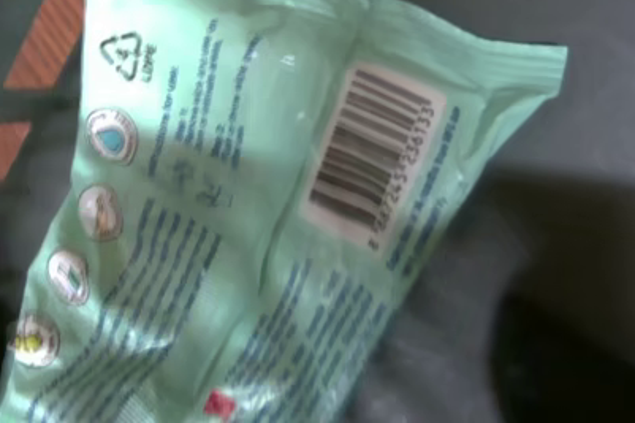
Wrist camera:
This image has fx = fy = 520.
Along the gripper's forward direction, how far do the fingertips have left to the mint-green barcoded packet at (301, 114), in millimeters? Approx. 10 millimeters.
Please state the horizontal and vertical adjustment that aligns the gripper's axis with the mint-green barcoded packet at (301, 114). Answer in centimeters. Right 1.0 centimeters, up 3.7 centimeters.
